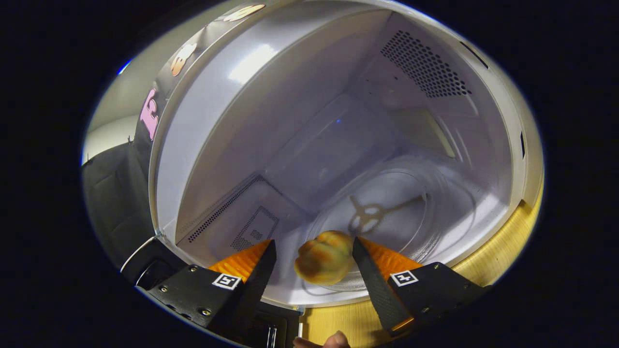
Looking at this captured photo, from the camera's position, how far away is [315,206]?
0.33m

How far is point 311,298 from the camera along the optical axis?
140 millimetres

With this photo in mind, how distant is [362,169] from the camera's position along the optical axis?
305 millimetres

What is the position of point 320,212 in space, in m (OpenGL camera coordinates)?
(0.014, -0.075, -0.312)

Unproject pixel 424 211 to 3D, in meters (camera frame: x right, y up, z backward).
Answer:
(0.123, -0.040, -0.141)

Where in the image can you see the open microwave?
(338,121)

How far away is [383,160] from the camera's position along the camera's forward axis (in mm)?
286

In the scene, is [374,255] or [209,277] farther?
[374,255]

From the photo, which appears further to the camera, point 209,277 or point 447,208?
point 447,208

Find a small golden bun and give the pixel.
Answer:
(322, 256)

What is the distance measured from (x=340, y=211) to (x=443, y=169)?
0.601ft

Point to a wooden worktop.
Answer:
(488, 260)

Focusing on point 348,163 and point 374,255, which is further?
point 348,163

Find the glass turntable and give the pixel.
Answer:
(415, 212)

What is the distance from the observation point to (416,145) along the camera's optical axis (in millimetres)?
203

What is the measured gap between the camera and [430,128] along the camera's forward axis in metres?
0.13

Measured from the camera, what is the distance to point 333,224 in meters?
0.26

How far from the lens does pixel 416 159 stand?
20.7 cm

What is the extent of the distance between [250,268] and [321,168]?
24.7 cm

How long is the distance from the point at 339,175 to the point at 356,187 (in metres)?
0.05
